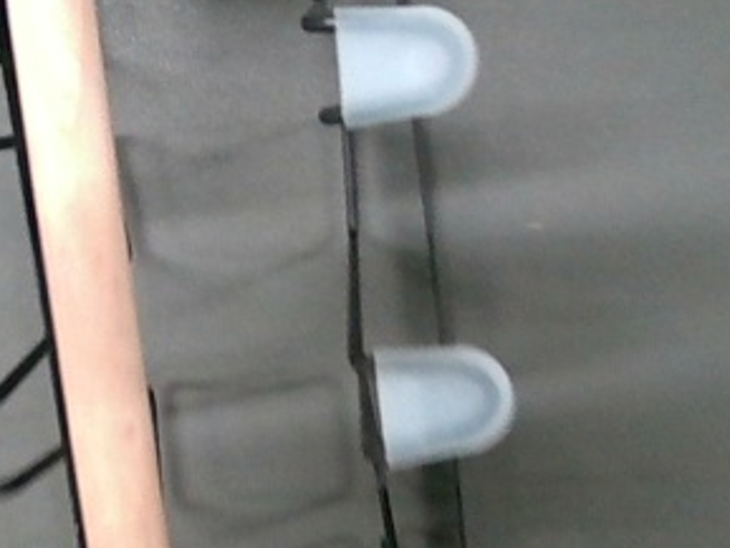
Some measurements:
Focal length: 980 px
**The surface at x=632, y=476 to the rod near x=87, y=306, how far?
1) 5.0 cm 2) 14.3 cm 3) 24.1 cm 4) 8.5 cm**
3

**is the rod near x=87, y=306 further away than 30 cm from cam
1) No 2) Yes**
1

**So how far away from us is the surface at x=162, y=195 in this picture?
1) 64.7 cm 2) 32.4 cm 3) 16.2 cm**
2

**the depth at the surface at x=632, y=476?
1) 3.8 cm 2) 16.3 cm 3) 33.8 cm 4) 7.8 cm**
3

**Estimate the distance that separates the surface at x=390, y=31 and the surface at x=162, y=195.
1) 16.9 cm 2) 8.7 cm**
1

**The surface at x=301, y=410 further away than the surface at x=390, y=31?
1) Yes 2) No**
1

